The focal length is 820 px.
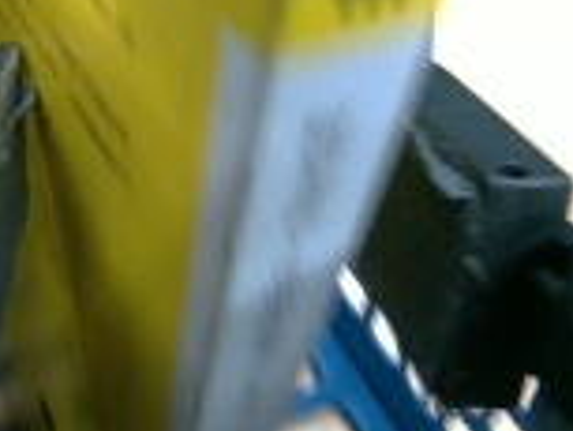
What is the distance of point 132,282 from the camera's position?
0.340 feet

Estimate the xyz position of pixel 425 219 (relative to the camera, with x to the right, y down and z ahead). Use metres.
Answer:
(0.014, 0.000, 0.088)

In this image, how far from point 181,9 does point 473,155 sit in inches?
1.31

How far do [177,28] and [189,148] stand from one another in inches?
0.51

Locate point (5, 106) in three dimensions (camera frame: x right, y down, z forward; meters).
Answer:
(-0.032, -0.012, 0.089)

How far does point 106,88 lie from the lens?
85 mm

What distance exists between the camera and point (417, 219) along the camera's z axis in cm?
9.0

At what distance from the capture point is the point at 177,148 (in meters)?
0.080

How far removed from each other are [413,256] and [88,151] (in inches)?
1.47

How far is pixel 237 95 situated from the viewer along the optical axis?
0.228ft

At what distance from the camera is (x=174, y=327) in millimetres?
98

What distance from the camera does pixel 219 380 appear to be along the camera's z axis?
9.8cm

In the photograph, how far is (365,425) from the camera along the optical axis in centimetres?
26.5

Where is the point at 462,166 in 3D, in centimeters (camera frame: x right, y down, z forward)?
(1.7, -0.5, 8.5)

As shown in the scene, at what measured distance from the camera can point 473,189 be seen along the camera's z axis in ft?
0.274
